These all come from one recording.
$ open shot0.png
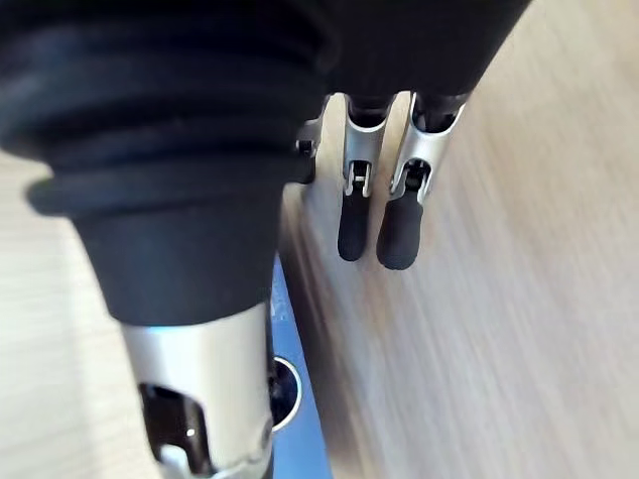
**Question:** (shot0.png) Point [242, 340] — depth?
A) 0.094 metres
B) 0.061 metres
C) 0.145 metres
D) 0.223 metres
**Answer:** B) 0.061 metres

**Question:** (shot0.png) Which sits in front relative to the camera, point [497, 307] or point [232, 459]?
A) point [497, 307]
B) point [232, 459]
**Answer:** B) point [232, 459]

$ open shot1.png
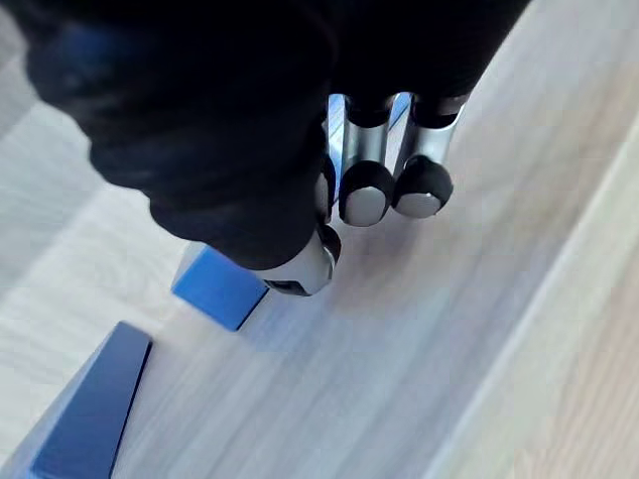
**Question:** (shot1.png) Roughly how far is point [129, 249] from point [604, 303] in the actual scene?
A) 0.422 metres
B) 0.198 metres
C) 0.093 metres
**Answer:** A) 0.422 metres

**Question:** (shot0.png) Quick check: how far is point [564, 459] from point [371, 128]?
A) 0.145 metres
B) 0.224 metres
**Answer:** A) 0.145 metres

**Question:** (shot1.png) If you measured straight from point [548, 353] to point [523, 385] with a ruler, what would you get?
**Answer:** 0.012 metres

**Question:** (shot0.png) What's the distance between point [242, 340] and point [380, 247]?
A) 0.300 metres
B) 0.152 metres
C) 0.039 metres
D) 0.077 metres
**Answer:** D) 0.077 metres

